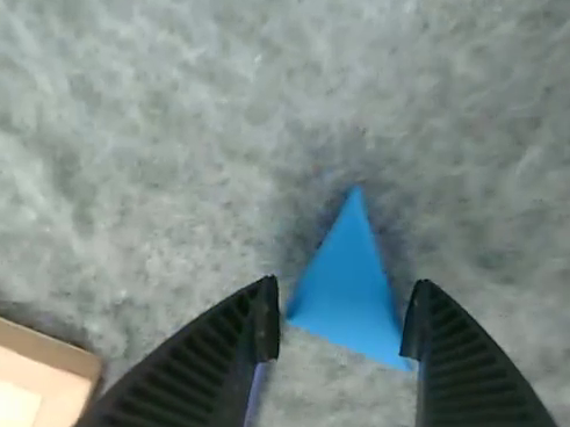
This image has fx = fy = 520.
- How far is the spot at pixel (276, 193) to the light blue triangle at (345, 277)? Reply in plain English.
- Around 2.5 centimetres, point to point.
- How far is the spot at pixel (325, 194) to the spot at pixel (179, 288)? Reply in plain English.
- Around 4.3 centimetres, point to point.
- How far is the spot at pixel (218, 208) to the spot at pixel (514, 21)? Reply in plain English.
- Around 7.5 centimetres, point to point.
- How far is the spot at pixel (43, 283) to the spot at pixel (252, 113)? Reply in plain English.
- Around 6.6 centimetres, point to point.
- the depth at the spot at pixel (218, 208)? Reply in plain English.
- 12.2 centimetres or so.
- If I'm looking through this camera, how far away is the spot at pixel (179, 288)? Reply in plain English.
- About 13.0 centimetres from the camera.
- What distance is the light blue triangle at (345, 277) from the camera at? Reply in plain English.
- It's roughly 11.8 centimetres from the lens.
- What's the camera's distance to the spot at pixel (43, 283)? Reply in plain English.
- Approximately 13.1 centimetres.
